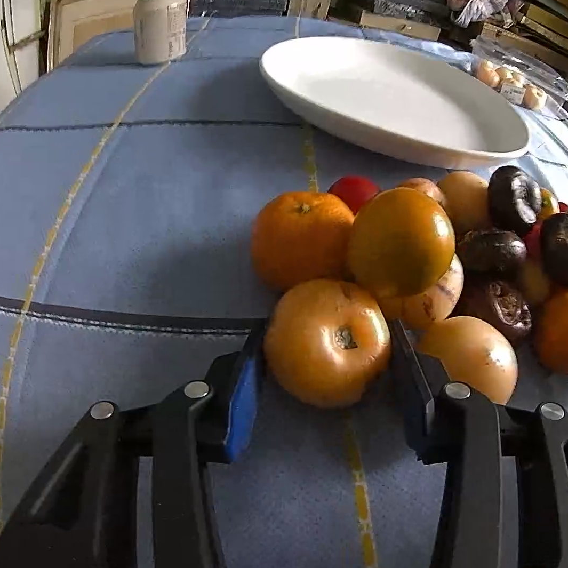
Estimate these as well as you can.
- What's the depth to the empty white plate?
A. 51.3 centimetres
B. 30.4 centimetres
C. 146.7 centimetres
D. 86.8 centimetres
- B. 30.4 centimetres
- What's the depth to the drink can?
A. 26.9 centimetres
B. 12.2 centimetres
C. 58.9 centimetres
D. 5.6 centimetres
- A. 26.9 centimetres
- What's the depth to the orange persimmon-like fruit?
A. 10.0 centimetres
B. 20.9 centimetres
C. 43.8 centimetres
- A. 10.0 centimetres
- Before I do anything, I need to know how wide the orange persimmon-like fruit is.
A. 4.2 centimetres
B. 8.5 centimetres
- A. 4.2 centimetres
